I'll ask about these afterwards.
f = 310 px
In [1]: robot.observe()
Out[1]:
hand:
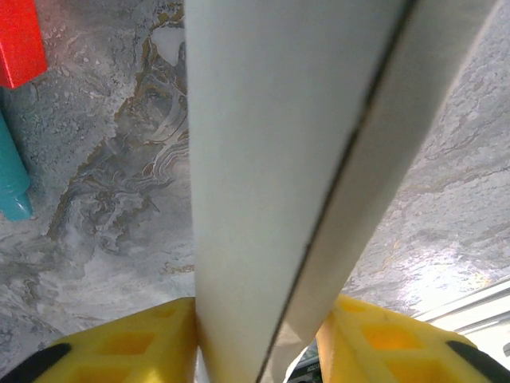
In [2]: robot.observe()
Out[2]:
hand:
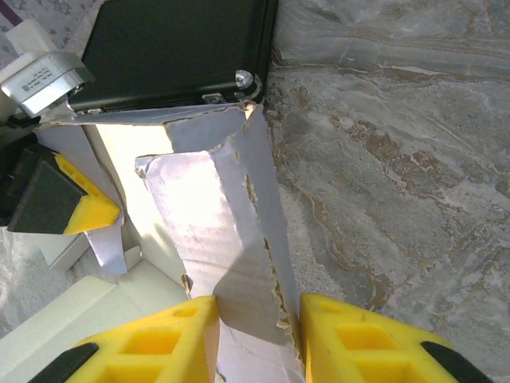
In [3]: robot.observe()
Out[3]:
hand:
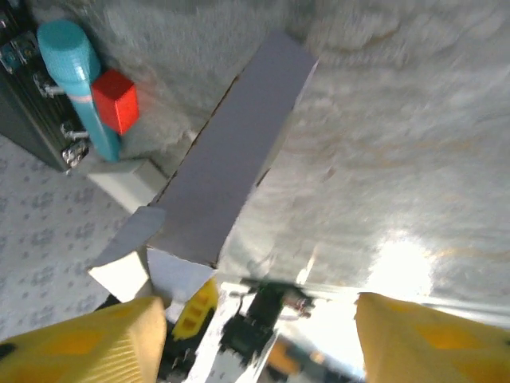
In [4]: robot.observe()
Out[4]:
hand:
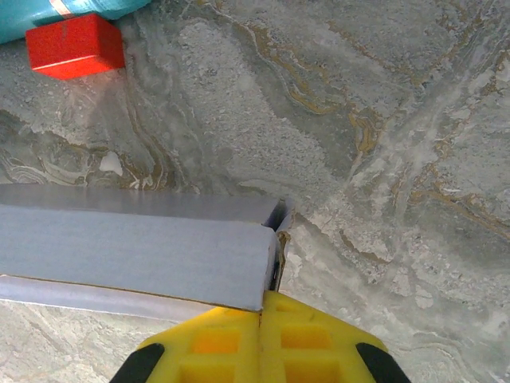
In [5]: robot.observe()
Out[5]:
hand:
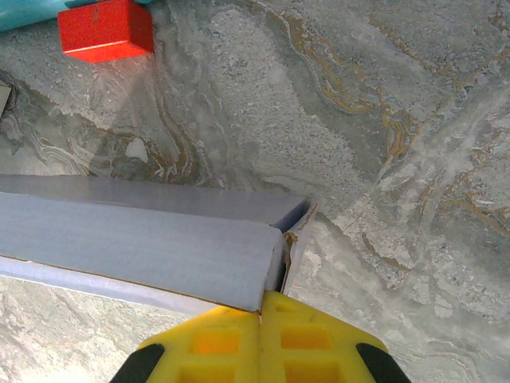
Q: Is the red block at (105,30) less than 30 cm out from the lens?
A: yep
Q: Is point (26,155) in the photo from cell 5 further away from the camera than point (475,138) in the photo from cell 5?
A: yep
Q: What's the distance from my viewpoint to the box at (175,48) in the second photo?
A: ~40.3 cm
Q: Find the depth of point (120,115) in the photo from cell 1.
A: ~20.0 cm
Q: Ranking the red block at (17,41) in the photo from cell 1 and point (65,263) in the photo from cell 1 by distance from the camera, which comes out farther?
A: point (65,263) in the photo from cell 1
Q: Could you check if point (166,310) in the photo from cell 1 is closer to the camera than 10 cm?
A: yep
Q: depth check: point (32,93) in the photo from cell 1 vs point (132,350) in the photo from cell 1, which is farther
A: point (32,93) in the photo from cell 1
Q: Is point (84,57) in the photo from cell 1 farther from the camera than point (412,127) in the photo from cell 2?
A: nope
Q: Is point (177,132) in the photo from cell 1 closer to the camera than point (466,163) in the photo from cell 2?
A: yep
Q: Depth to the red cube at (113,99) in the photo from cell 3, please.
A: ~29.6 cm
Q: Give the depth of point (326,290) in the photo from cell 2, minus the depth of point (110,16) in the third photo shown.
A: 5.2 cm
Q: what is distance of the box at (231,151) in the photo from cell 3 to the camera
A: ~14.0 cm
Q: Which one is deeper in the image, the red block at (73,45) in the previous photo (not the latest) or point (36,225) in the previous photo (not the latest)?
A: the red block at (73,45) in the previous photo (not the latest)
